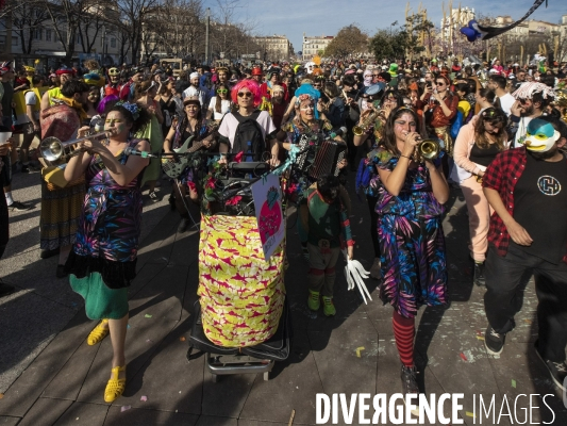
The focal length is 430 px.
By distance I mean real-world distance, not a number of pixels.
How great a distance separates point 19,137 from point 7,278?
22.0 ft

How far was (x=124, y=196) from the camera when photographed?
9.54 ft

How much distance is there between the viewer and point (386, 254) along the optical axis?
301cm

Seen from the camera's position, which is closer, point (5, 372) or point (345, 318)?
point (5, 372)

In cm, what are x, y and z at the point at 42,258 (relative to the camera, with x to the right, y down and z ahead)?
(-274, 51, 481)

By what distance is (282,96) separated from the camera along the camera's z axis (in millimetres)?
8150

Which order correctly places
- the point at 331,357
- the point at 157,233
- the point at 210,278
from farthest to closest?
the point at 157,233 > the point at 331,357 > the point at 210,278

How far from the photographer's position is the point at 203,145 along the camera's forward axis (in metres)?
4.55

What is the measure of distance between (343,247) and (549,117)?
70.5 inches

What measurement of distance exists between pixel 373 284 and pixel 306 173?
1.67 meters

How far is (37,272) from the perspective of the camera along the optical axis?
14.8ft

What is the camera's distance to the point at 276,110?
26.2ft

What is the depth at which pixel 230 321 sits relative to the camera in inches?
111

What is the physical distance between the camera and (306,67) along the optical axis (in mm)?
17026

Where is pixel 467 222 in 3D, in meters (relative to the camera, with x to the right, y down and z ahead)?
(2.62, 0.13, 6.17)

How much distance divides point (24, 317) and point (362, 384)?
9.61 feet

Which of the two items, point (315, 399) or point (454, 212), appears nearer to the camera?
point (315, 399)

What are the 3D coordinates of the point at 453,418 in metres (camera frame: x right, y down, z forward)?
(1.10, 1.33, 2.81)

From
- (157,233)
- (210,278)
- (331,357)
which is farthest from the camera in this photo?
(157,233)

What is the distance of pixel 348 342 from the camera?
3.53 metres

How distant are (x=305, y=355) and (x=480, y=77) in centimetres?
1168

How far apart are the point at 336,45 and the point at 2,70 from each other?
163 feet

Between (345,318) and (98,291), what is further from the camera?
(345,318)
